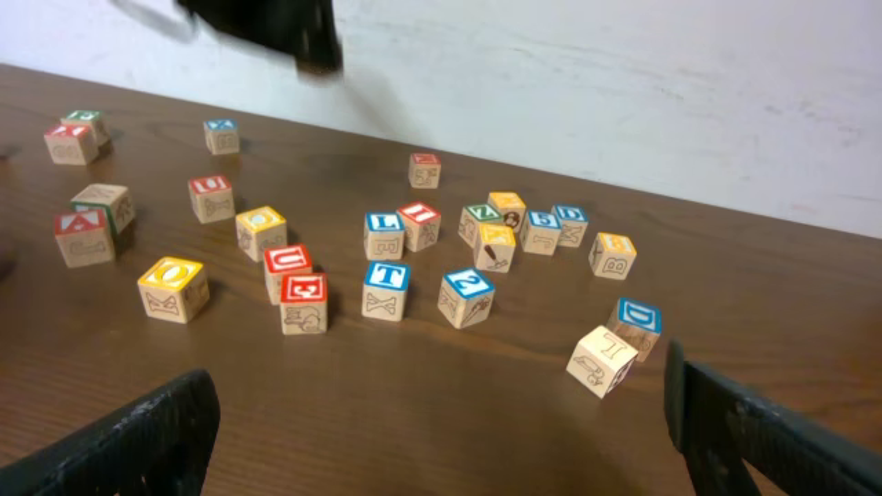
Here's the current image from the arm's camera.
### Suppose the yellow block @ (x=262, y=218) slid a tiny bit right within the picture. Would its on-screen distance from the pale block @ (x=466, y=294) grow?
no

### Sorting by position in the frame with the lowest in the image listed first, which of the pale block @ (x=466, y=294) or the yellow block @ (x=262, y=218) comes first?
the pale block

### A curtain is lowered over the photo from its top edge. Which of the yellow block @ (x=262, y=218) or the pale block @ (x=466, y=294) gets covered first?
the yellow block

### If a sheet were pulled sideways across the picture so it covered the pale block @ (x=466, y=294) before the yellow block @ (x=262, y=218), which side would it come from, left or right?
right

